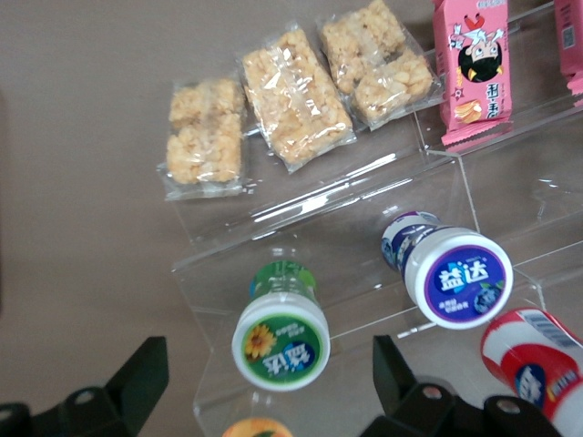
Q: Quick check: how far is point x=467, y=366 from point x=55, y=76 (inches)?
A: 20.3
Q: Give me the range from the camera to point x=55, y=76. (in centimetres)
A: 32.8
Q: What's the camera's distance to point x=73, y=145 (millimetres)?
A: 340
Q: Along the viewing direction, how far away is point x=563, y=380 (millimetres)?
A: 159
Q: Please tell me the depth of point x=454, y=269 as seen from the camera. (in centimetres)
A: 18.7
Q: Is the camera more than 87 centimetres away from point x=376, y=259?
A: no
